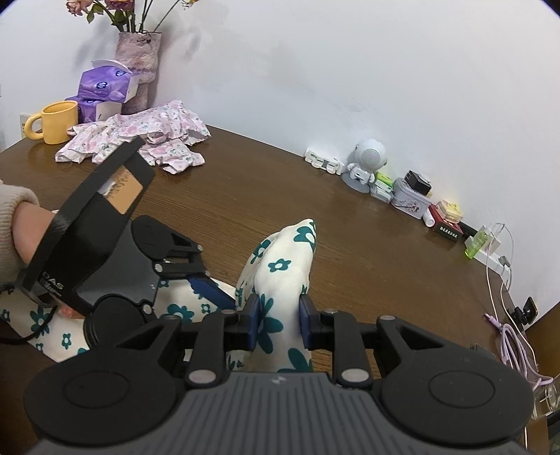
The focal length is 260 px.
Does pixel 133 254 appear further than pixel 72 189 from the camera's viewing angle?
No

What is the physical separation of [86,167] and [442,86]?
2.710ft

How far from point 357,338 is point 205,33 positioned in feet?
2.492

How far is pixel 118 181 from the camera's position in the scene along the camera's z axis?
0.118 meters

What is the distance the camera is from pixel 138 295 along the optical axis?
164 millimetres

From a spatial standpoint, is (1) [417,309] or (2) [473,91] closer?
(1) [417,309]

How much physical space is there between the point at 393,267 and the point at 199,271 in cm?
35.3

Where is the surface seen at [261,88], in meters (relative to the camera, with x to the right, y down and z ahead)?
(-0.046, -0.386, 0.601)

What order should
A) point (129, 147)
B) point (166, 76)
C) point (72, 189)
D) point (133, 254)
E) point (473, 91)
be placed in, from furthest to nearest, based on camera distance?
1. point (166, 76)
2. point (473, 91)
3. point (72, 189)
4. point (133, 254)
5. point (129, 147)

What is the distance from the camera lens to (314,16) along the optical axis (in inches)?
18.17

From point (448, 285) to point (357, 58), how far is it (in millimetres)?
565

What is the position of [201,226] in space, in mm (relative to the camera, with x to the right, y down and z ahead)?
(-114, -15, 367)

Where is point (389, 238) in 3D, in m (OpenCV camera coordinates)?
(0.231, 0.004, 0.518)

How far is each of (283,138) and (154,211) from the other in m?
0.439

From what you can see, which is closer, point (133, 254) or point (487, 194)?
point (133, 254)

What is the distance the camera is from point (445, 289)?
1.476 ft

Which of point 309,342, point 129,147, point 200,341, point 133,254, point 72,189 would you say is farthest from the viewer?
point 72,189

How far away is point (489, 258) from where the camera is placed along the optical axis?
23.46 inches

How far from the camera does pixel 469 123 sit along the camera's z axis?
525 mm

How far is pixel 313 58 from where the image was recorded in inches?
21.03

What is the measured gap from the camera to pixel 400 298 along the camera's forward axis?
1.277ft

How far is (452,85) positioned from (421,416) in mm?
744

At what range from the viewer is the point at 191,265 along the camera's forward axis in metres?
0.231
